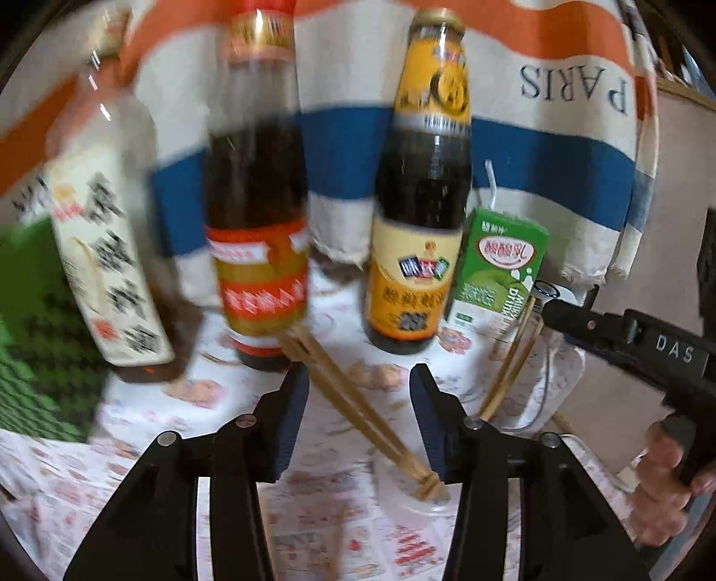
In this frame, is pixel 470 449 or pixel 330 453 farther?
pixel 330 453

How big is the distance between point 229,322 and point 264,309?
0.104 ft

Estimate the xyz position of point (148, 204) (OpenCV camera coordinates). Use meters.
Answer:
(-0.125, -0.057, 0.124)

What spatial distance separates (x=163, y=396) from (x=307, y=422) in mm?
107

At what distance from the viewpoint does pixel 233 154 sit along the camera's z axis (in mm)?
113

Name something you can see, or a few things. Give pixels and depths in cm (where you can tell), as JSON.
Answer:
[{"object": "clear plastic cup", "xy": [415, 498]}, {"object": "striped towel", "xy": [559, 148], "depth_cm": 16.3}, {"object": "green milk carton", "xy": [497, 277], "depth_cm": 20.7}]

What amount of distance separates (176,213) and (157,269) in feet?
0.122

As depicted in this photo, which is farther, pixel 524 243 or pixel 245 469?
pixel 524 243

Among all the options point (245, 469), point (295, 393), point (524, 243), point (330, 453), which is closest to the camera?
point (245, 469)

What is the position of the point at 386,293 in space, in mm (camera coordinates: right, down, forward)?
(20, -3, 184)

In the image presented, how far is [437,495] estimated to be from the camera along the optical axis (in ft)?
0.489

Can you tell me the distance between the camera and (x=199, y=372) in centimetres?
17.2

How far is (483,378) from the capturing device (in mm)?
231

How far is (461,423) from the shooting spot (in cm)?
7.5

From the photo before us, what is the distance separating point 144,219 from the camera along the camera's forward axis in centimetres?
12.0

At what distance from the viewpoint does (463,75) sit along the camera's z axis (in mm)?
111

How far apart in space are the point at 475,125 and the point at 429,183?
0.095 meters

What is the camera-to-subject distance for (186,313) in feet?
0.612
